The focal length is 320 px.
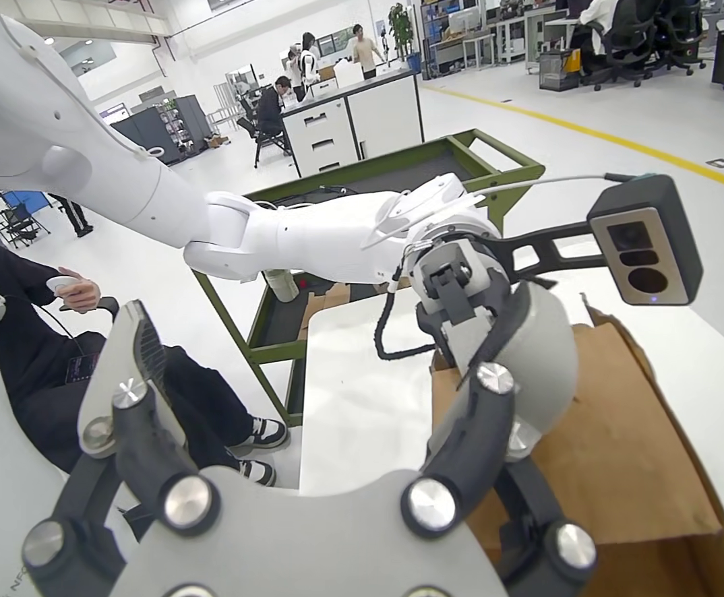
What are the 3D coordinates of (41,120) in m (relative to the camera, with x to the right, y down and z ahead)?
(-0.261, -0.145, 0.217)

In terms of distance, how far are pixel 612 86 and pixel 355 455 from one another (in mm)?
4723

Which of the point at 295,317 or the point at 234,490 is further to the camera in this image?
the point at 295,317

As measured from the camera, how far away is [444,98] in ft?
14.524

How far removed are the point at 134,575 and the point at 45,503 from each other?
311mm

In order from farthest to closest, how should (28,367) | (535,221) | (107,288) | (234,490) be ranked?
(107,288), (535,221), (28,367), (234,490)

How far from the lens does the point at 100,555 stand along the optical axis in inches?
2.32

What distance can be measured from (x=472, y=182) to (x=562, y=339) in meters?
0.566

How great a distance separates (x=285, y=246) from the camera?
373 mm

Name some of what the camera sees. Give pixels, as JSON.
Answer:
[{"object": "carton", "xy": [614, 465]}]

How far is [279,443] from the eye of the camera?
43.17 inches

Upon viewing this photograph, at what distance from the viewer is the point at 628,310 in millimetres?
517

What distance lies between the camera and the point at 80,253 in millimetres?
2925

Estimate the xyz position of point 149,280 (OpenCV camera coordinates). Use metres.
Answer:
(-1.623, -0.123, 2.255)

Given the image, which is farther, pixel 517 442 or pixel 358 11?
pixel 358 11

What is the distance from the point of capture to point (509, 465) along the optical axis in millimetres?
88

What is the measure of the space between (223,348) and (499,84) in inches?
194.12

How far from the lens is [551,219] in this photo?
190.4cm
